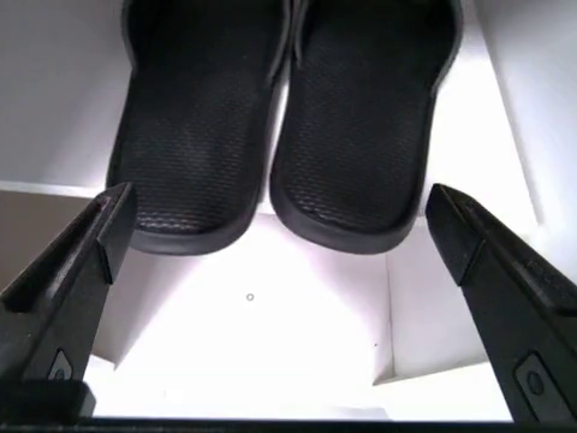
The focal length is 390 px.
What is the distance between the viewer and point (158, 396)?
328mm

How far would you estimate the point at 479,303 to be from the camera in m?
0.10

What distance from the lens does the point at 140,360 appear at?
338 mm

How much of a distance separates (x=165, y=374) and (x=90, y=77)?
250 mm

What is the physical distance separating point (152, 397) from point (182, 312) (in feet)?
0.25

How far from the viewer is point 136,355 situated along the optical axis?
0.34m

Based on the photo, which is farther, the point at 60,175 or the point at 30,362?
the point at 60,175

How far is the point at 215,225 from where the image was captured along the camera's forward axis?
161mm

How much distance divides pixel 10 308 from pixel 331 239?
0.12 metres

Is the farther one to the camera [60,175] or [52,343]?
[60,175]

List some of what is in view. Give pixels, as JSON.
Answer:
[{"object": "black slippers", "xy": [363, 108]}]

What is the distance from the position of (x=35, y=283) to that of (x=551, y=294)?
108 millimetres

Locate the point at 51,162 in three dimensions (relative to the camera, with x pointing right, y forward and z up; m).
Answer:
(-0.120, 0.187, 0.027)

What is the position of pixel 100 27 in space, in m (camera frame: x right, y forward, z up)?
(-0.117, 0.233, 0.118)

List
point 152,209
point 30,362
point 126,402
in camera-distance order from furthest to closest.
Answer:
point 126,402 > point 152,209 > point 30,362

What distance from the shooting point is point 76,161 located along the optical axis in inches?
7.41

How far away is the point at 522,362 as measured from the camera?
0.09m

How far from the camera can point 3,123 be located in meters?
0.20
